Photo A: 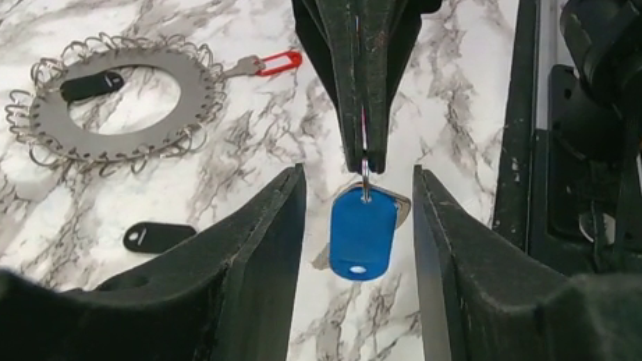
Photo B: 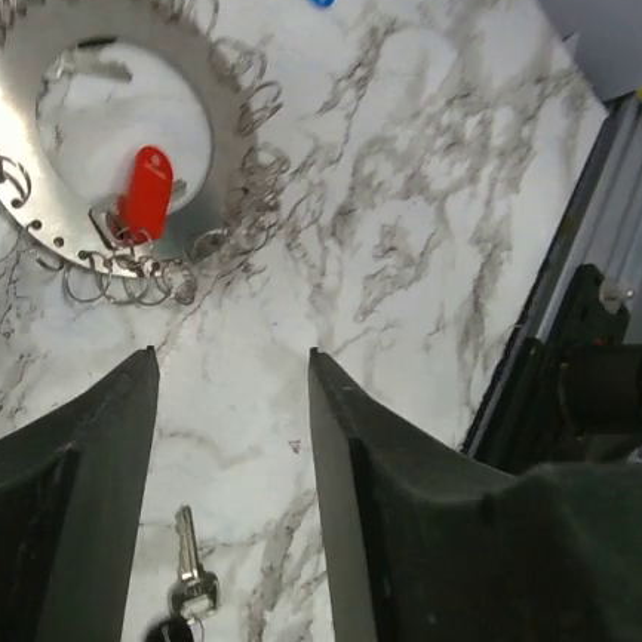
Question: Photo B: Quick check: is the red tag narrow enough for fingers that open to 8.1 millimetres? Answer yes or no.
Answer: no

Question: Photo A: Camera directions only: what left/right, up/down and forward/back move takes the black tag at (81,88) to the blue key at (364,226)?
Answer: 239 millimetres right, 58 millimetres down, 265 millimetres back

